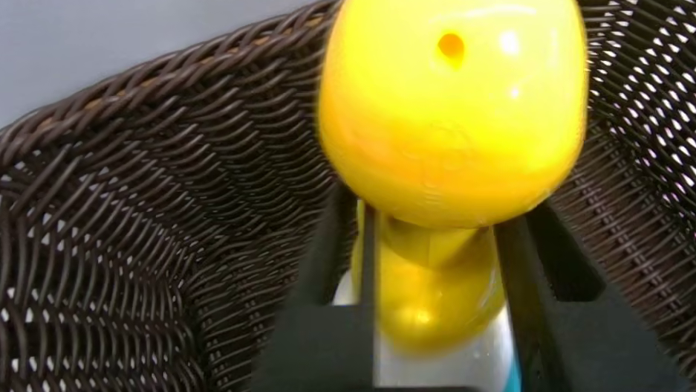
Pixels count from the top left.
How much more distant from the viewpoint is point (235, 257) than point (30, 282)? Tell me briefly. Approximately 7.6cm.
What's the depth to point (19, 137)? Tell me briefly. About 16.5cm from the camera.
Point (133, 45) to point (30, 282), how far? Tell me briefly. Roughly 8.4cm.
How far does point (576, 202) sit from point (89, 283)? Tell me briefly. Roughly 21.4cm in a straight line.
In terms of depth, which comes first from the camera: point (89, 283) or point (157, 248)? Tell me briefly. It's point (89, 283).
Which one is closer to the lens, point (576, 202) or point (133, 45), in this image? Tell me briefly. Point (133, 45) is in front.
